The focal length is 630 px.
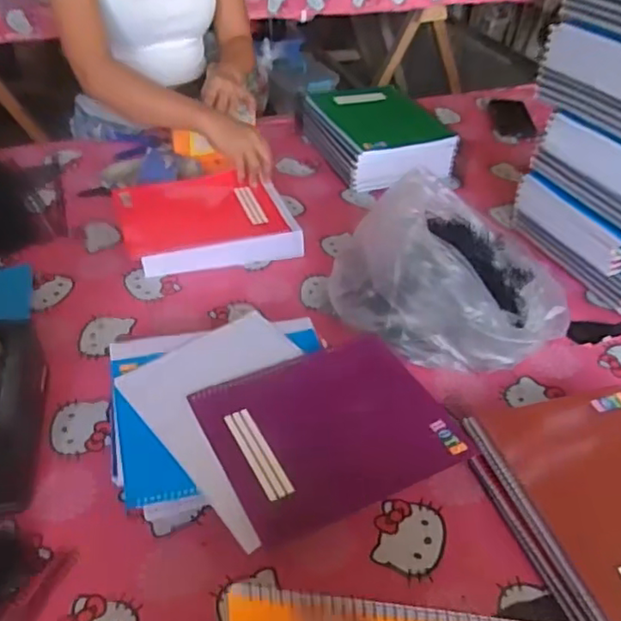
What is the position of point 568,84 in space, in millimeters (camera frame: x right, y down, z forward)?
(362, -318, 921)

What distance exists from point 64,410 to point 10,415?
4.08 inches

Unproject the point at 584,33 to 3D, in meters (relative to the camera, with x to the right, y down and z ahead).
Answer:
(0.363, -0.368, 0.871)

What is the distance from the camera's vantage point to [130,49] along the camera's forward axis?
3.949 feet

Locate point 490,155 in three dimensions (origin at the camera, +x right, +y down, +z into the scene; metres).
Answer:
(0.376, -0.323, 1.352)

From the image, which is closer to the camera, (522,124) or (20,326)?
(20,326)

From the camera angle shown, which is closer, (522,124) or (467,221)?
(467,221)

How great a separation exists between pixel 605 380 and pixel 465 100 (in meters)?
0.928

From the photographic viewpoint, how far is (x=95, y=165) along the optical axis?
3.994 ft

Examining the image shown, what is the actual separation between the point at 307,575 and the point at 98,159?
0.939m

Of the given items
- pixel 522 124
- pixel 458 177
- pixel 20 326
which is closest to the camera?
pixel 20 326

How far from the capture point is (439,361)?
33.42 inches

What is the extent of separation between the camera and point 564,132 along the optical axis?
96.0cm

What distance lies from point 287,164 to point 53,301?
0.556 meters

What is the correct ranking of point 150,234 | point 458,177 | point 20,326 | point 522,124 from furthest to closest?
point 522,124
point 458,177
point 150,234
point 20,326

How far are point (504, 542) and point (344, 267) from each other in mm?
416

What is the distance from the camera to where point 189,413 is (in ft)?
2.187

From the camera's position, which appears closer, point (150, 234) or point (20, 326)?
point (20, 326)

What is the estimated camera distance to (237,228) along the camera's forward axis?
1.024 meters

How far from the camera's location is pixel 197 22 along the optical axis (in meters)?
1.301

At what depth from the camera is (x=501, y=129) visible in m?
1.540

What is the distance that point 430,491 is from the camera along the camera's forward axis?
0.702 m

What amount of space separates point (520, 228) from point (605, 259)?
177 mm
